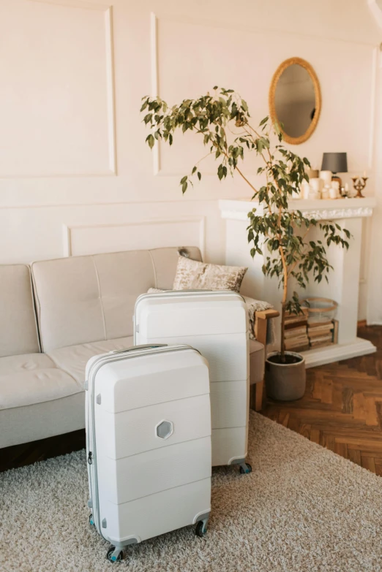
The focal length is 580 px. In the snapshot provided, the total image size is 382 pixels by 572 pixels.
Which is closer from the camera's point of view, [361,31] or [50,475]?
[50,475]

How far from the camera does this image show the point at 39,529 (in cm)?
209

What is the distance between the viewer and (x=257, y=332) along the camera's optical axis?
3020 mm

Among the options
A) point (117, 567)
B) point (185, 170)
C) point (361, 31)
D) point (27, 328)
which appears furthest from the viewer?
point (361, 31)

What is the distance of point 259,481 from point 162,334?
760mm

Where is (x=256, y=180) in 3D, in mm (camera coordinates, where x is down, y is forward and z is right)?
(-714, 3904, 444)

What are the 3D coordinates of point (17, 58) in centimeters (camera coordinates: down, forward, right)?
(-119, 300, -90)

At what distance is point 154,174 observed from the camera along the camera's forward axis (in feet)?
11.5

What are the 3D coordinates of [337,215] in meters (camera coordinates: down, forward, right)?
(-0.47, 3.83, 0.98)

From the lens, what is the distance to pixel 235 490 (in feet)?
7.66

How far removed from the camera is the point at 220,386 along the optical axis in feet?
7.65

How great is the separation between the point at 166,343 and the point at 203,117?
5.11ft

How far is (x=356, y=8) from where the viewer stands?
4.21m

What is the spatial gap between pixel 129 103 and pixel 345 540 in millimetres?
2533

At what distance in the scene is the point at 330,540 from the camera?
2018mm

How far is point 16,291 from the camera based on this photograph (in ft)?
9.45

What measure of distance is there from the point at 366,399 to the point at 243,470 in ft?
3.75

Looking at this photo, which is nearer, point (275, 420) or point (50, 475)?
point (50, 475)

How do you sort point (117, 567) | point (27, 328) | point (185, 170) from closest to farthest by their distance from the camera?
point (117, 567)
point (27, 328)
point (185, 170)

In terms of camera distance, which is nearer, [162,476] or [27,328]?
[162,476]

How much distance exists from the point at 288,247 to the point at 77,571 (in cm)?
187

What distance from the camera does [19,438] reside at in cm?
235

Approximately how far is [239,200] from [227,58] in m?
0.92
